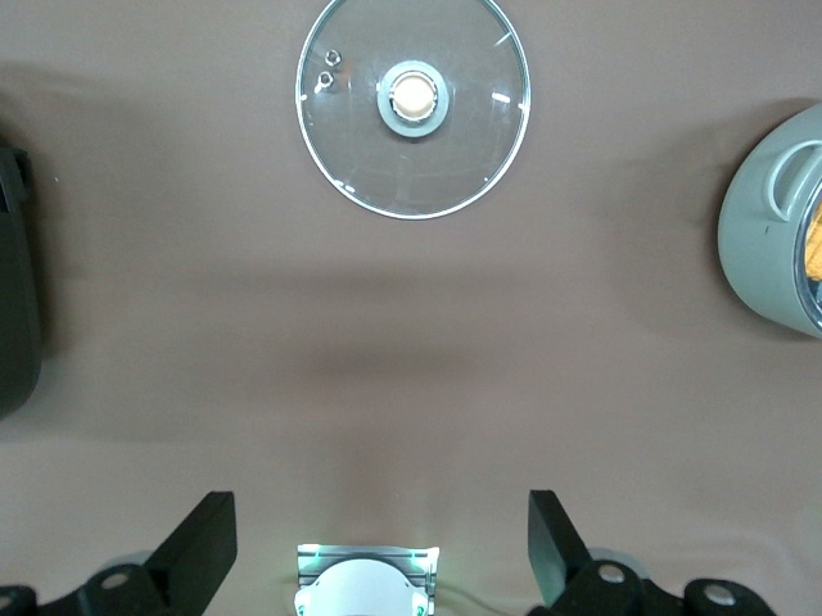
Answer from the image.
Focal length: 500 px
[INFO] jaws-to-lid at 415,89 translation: right by 0 in; up by 10 in; forward by 14 in
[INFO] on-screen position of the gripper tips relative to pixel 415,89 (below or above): below
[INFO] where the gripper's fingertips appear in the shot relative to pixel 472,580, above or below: above
